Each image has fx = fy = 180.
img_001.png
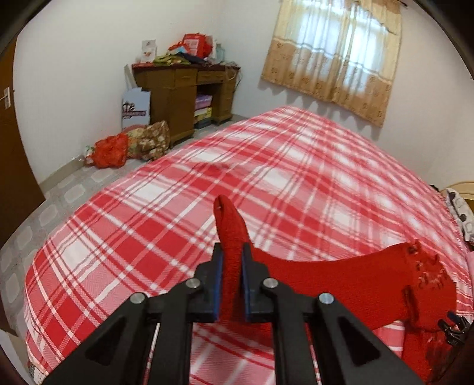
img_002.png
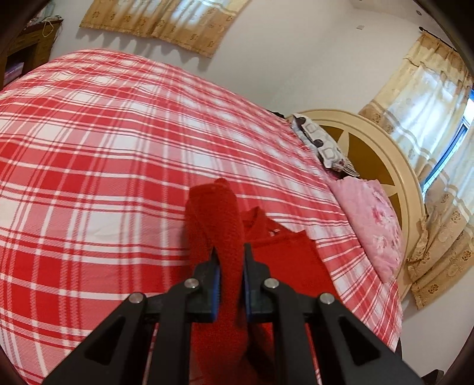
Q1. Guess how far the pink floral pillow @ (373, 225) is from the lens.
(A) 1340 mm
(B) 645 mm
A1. (B) 645 mm

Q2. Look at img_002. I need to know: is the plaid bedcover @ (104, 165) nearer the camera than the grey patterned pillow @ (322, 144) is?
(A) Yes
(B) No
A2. (A) Yes

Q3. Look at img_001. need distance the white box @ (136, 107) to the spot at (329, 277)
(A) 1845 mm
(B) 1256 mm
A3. (A) 1845 mm

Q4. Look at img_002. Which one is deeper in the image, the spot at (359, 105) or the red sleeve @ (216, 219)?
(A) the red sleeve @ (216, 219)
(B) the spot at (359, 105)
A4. (B) the spot at (359, 105)

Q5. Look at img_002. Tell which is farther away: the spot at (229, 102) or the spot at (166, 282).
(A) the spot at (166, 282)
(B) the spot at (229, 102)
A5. (B) the spot at (229, 102)

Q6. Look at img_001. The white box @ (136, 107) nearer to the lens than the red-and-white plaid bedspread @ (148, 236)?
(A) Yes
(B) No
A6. (B) No

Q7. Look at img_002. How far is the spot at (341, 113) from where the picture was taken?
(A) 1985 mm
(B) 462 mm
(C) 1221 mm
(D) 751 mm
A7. (C) 1221 mm

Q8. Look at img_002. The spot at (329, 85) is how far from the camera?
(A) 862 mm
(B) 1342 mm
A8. (B) 1342 mm

